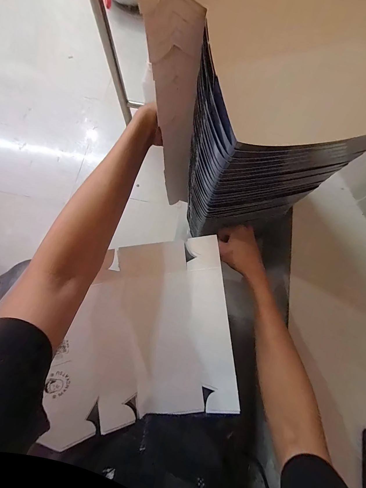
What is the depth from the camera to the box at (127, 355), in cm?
37.0
